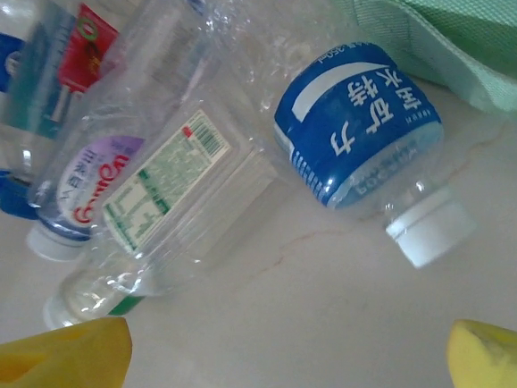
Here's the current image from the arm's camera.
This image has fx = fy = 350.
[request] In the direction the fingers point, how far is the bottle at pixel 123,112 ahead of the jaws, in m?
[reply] 0.127 metres
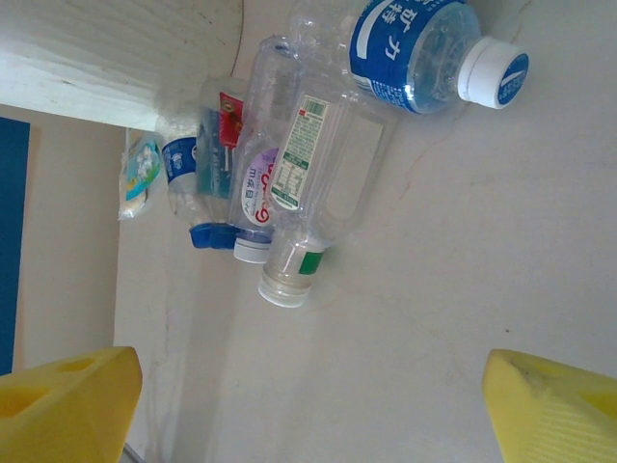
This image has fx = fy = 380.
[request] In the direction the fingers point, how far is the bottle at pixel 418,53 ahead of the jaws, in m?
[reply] 0.148 metres
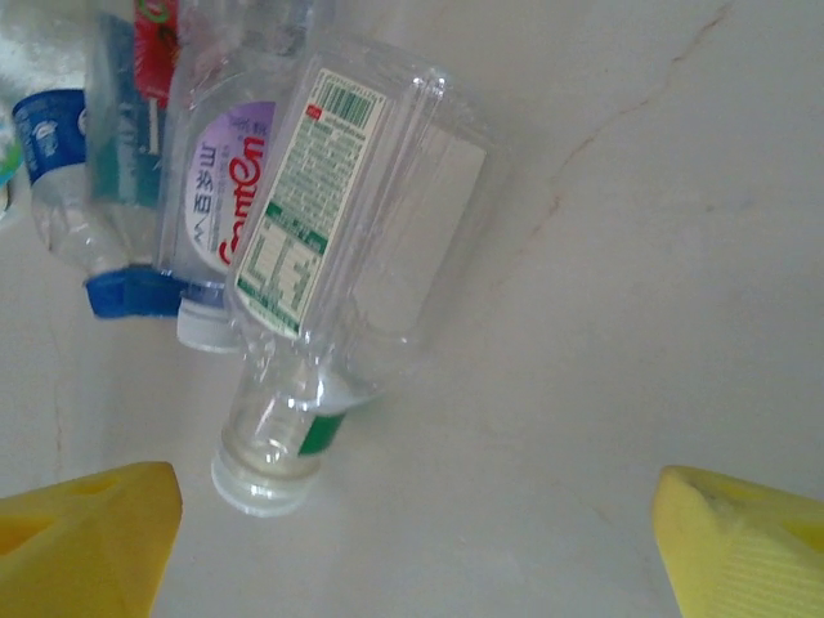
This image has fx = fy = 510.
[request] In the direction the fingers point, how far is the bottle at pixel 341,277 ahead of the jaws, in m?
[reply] 0.063 metres
